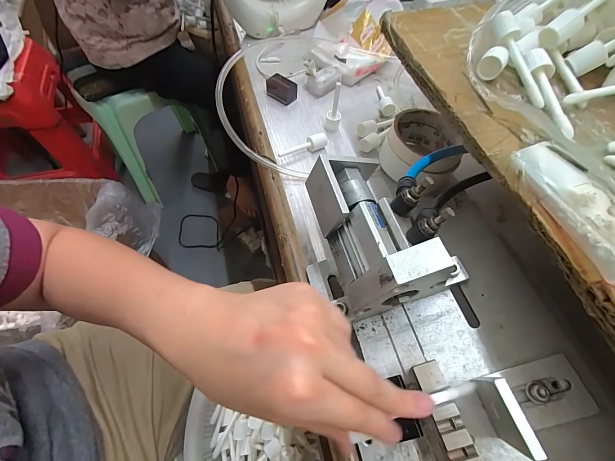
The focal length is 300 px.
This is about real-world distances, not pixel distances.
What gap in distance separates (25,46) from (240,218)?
2.720 feet

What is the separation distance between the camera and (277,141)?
1.281ft

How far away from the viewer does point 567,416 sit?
18.4 centimetres

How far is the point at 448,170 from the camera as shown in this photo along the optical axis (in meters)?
0.33

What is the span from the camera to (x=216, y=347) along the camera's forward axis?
157mm

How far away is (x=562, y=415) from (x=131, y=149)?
1.13 m

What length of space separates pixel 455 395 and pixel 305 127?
0.33 m

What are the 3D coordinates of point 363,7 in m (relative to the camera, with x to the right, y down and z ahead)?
(0.083, -0.331, 0.446)

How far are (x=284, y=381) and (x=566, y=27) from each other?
1.028ft

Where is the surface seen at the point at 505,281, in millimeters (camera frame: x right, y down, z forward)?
(155, 40, 236)

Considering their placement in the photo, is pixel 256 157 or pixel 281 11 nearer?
pixel 256 157

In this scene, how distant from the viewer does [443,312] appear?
0.23m

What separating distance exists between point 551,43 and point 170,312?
13.11 inches

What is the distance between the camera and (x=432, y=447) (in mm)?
200

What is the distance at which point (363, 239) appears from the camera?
0.22 meters

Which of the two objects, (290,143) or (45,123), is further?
(45,123)

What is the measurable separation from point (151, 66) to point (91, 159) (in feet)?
1.64

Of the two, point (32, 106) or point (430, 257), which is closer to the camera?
point (430, 257)

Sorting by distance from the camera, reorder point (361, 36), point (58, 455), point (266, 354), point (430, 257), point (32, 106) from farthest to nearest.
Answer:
point (32, 106) → point (361, 36) → point (58, 455) → point (430, 257) → point (266, 354)

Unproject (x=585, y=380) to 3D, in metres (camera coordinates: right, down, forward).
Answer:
(0.177, 0.095, 0.191)

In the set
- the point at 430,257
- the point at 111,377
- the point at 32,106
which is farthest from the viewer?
the point at 32,106

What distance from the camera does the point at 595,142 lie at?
0.20 metres

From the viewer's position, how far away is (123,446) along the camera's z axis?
1.025ft
